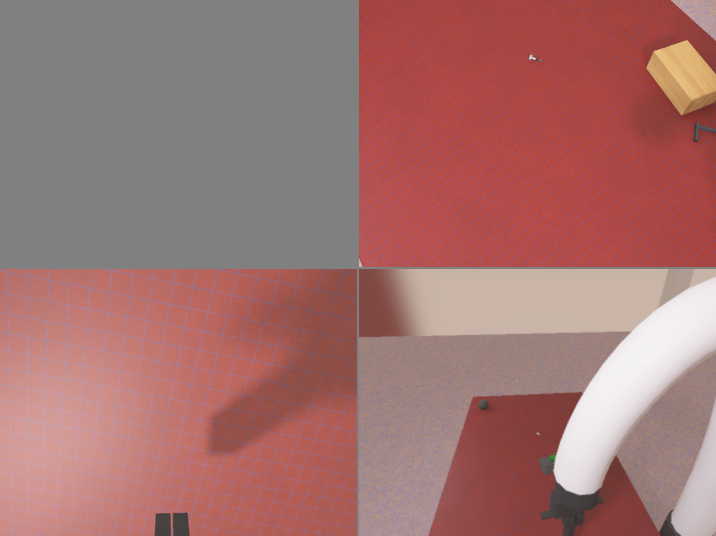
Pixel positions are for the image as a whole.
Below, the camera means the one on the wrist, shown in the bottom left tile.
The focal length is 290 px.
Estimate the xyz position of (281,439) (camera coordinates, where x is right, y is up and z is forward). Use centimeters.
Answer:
(5.5, -1.9, 15.7)

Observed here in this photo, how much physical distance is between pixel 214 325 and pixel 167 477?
0.287ft

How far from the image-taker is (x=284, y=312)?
13.3cm

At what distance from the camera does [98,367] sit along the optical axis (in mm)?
141

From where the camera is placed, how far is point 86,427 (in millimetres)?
153

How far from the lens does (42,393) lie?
145mm

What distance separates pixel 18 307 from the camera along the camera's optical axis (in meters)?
0.130

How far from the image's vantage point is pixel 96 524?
178 mm

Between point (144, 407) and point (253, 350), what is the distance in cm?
6.0

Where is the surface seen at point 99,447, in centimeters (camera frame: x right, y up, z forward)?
(-4.3, -2.5, 15.8)

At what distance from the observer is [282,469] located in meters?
0.165

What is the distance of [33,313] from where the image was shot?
0.429ft

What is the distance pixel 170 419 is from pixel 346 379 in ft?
0.291

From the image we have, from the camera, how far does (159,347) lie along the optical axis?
138mm

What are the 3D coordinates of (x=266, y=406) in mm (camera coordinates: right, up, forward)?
(45, -2, 150)

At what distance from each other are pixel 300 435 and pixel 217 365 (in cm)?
6.0

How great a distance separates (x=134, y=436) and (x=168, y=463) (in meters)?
0.025
